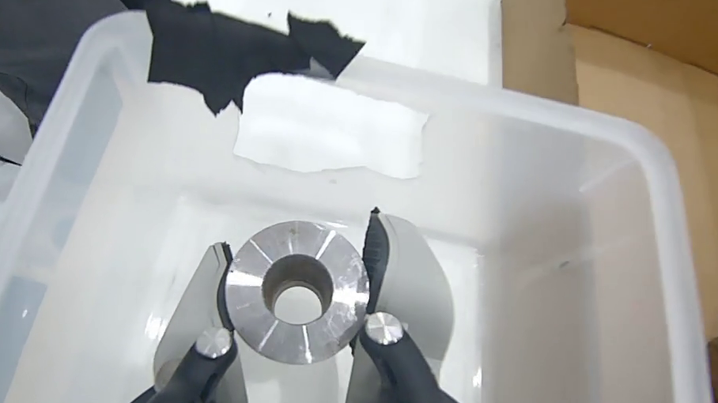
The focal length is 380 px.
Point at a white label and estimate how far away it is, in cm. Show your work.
Location: (331, 133)
Edges: (243, 112), (421, 149)
Apparent size = √((421 - 243)² + (149 - 112)²) = 182 px
Physical size ≈ 7.0 cm
Distance from the camera = focal length × physical size / apparent size = 380 × 7.0 / 182 = 14.6 cm
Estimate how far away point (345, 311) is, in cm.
10.6
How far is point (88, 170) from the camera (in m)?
0.123
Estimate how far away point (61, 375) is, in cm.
16.4
